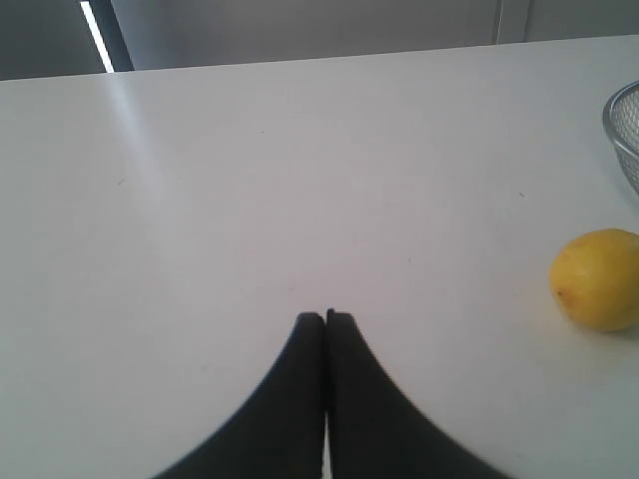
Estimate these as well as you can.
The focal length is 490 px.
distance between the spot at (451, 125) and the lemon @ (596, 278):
28 centimeters
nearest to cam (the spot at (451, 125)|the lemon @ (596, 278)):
the lemon @ (596, 278)
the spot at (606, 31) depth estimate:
91 centimeters
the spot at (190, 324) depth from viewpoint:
32 centimeters
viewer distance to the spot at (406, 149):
48 centimeters
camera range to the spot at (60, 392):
28 centimeters
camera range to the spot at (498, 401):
26 centimeters
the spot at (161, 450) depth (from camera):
25 centimeters
